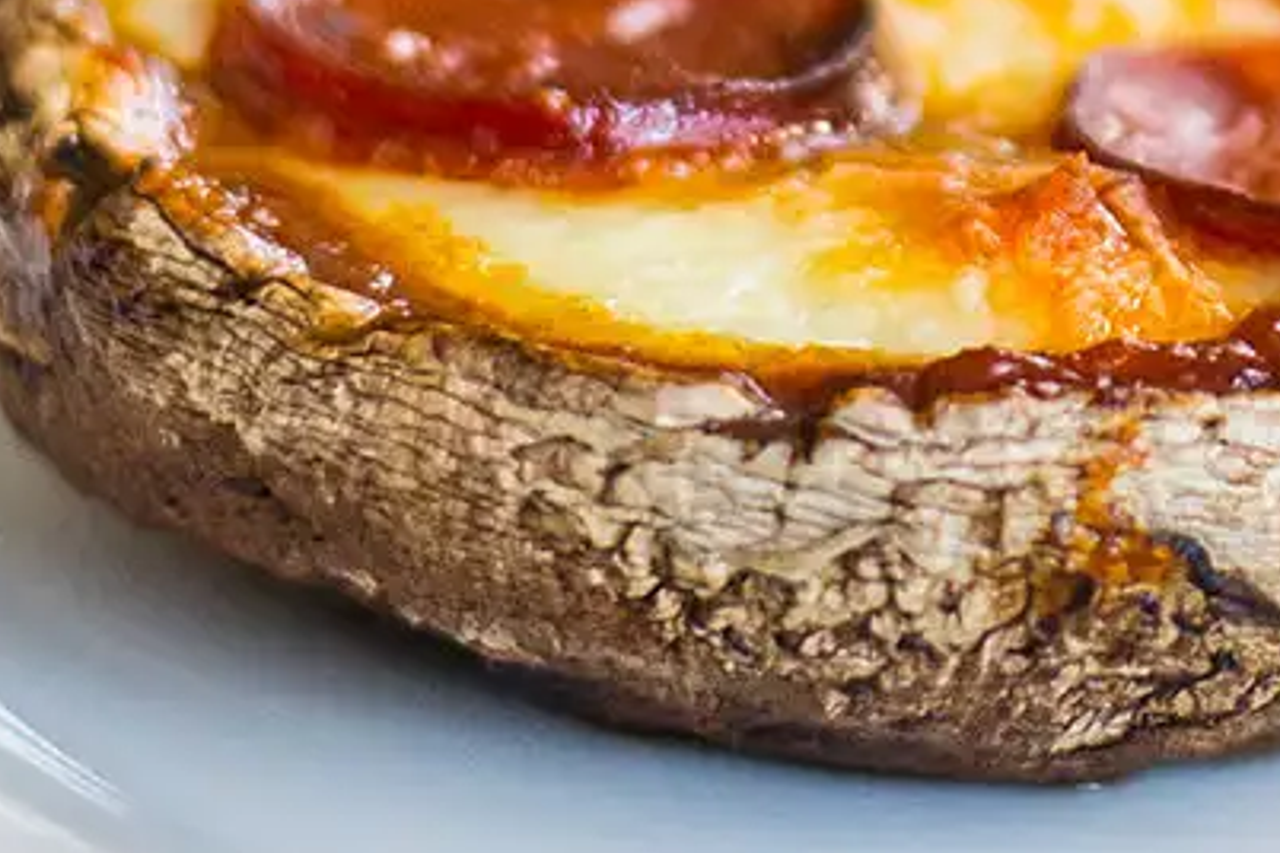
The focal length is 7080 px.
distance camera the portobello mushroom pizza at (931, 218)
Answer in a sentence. Along the camera's viewing axis, the portobello mushroom pizza at (931, 218) is 32.0 cm out.
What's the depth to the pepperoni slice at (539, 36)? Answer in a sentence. Along the camera's viewing axis, the pepperoni slice at (539, 36) is 32.9 cm out.
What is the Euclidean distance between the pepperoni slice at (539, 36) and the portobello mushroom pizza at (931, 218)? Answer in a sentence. The 3D distance between the pepperoni slice at (539, 36) and the portobello mushroom pizza at (931, 218) comes to 2.2 cm.
